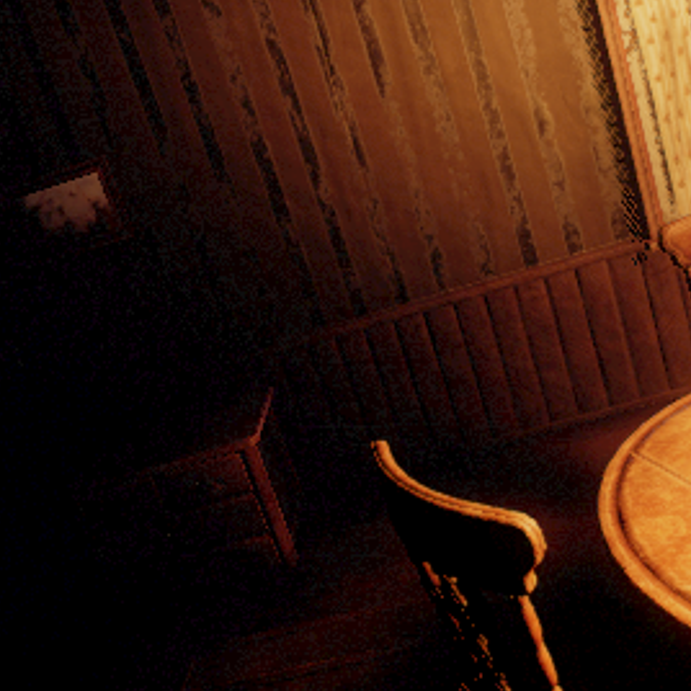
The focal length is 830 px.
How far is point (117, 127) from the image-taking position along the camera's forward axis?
156 inches

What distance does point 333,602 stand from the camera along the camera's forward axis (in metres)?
3.57

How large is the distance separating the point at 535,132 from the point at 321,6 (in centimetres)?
117

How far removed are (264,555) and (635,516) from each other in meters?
2.16

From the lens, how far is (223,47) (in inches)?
150

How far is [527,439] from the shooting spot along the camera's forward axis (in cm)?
435

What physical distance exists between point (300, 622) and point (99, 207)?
2.19m

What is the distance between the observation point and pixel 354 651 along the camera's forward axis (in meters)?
3.21

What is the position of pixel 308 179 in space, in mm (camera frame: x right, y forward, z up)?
(-186, 4010, 826)

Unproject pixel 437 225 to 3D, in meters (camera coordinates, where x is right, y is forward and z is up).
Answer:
(0.45, 4.06, 0.60)

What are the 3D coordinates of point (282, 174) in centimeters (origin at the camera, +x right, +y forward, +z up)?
(-31, 401, 85)

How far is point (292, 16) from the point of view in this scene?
3762 millimetres

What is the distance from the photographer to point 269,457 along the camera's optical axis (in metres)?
4.17

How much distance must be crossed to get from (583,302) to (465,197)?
0.79 meters

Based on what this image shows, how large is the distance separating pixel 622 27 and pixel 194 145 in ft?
6.79

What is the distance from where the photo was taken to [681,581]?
1844 mm

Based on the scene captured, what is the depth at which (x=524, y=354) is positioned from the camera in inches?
166
